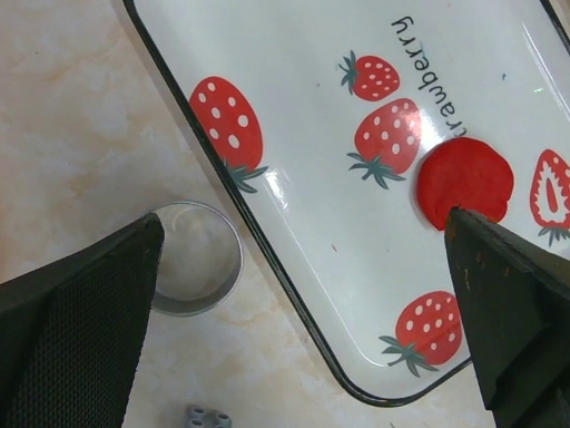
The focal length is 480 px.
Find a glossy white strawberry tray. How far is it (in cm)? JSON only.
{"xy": [343, 20], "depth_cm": 33.7}
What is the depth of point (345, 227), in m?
0.331
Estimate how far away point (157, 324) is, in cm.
31.2
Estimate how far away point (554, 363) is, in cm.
8.8
